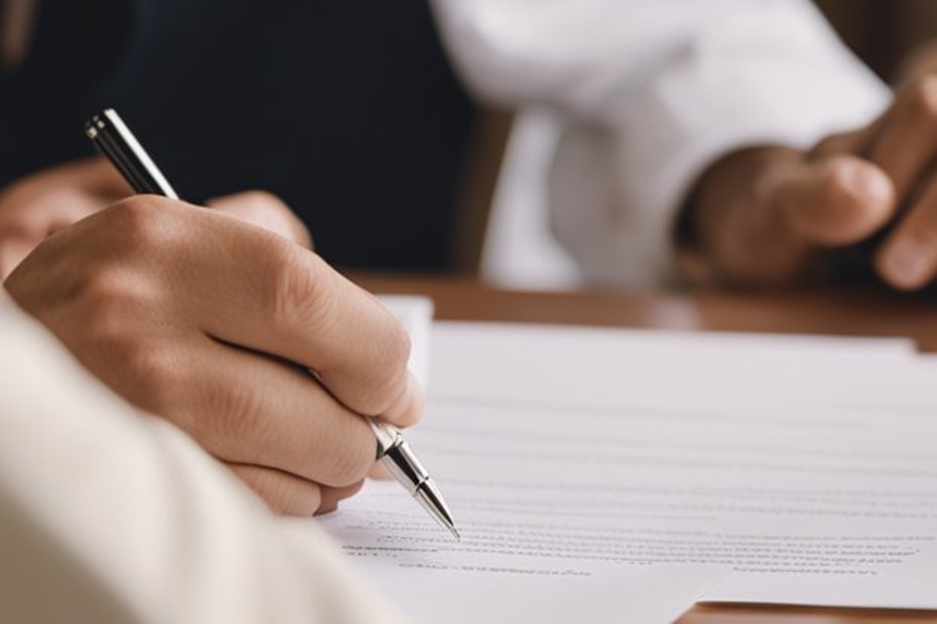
Question: What's the camera depth reading for the pen at (157, 181)?
Answer: 537 mm

Question: What's the camera depth reading for pixel (351, 348)?
Answer: 470 mm

Question: What's the camera depth reading for pixel (212, 273)?
Answer: 479 mm

Question: What's the camera depth reading for pixel (161, 224)?
Answer: 491 mm

